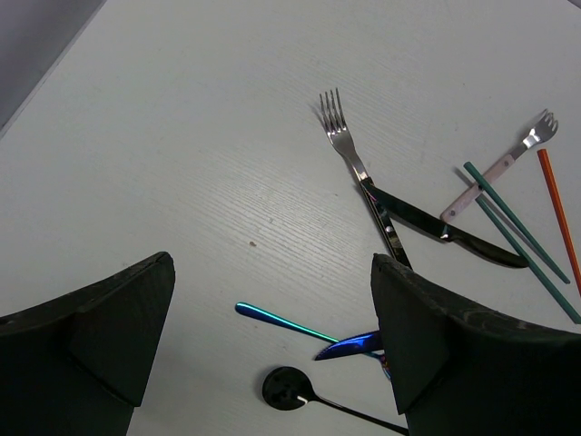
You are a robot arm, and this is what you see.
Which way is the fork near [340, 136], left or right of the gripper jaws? right
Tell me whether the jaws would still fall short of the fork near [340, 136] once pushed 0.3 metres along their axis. no
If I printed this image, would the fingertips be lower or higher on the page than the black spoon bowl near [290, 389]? higher
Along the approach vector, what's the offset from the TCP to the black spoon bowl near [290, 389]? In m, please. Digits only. 0.005
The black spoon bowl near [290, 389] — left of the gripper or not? no
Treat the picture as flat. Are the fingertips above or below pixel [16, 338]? above
